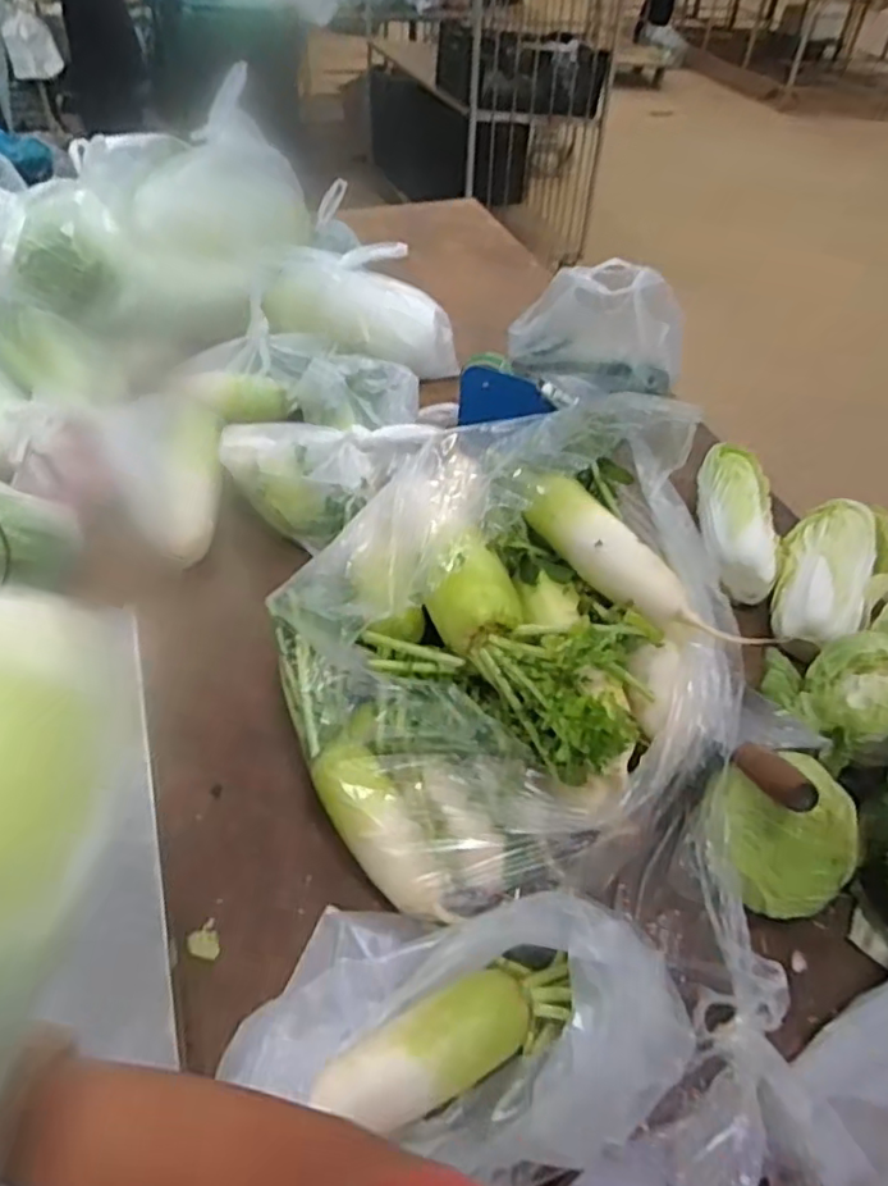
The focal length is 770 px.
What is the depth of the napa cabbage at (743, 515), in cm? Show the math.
Opposite edges: (721, 442), (753, 606)
Real size ≈ 23.5 cm
Size in pixels = √((753 − 721)² + (606 − 442)²) = 167 px
Distance from the camera = focal length × real size ÷ size in pixels = 770 × 23.5 ÷ 167 = 108.4 cm
